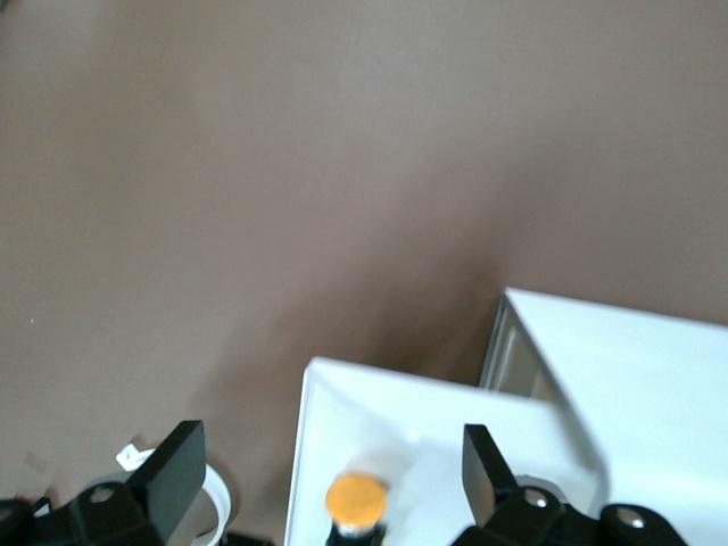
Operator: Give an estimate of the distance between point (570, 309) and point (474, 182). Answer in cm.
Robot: 15.4 cm.
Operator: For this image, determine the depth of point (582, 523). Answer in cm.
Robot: 10.2 cm.
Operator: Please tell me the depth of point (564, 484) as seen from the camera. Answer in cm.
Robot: 22.6 cm.
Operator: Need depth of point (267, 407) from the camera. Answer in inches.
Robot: 21.0 in.
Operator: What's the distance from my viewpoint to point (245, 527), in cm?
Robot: 59.6 cm.
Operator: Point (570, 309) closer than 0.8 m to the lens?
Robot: Yes.
